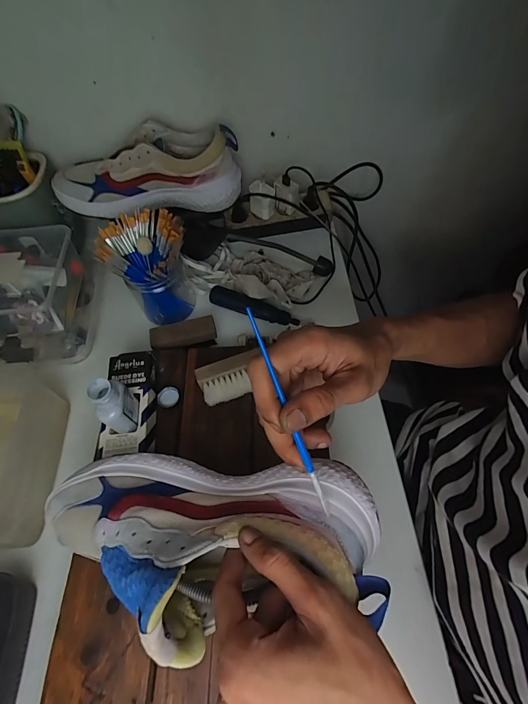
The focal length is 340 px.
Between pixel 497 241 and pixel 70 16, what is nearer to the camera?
pixel 70 16

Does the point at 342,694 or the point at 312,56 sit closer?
the point at 342,694

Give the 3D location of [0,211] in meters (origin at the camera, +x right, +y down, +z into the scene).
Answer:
(-0.430, -0.230, 0.563)

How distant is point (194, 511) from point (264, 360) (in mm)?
141

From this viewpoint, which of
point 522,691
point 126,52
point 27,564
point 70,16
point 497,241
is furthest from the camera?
point 497,241

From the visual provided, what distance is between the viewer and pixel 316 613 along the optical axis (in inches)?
7.45

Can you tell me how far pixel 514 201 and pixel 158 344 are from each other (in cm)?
90.6

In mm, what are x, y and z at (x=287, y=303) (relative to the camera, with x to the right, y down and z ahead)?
(36, -75, 536)

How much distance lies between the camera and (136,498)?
28.9cm

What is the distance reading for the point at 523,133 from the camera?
0.693 meters

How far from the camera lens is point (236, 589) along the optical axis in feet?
0.694

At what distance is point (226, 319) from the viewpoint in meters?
0.566

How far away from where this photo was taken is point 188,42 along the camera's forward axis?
1.750ft

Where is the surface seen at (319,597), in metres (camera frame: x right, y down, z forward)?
(0.031, 0.137, 0.193)

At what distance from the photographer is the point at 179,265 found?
0.537 m

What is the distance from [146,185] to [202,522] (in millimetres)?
498

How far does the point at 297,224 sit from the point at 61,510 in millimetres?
560

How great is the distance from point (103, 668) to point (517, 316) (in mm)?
534

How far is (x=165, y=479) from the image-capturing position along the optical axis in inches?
12.08

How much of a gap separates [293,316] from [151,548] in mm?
382

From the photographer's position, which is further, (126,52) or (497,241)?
(497,241)

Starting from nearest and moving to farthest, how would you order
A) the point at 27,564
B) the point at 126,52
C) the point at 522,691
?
the point at 522,691 → the point at 27,564 → the point at 126,52

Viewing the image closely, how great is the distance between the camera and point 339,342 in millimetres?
242
